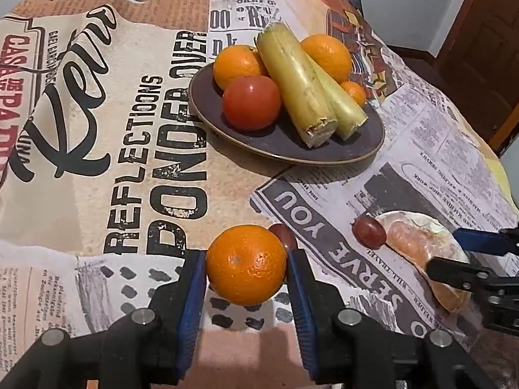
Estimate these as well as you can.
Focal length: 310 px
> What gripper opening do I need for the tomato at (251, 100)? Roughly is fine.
5 cm.
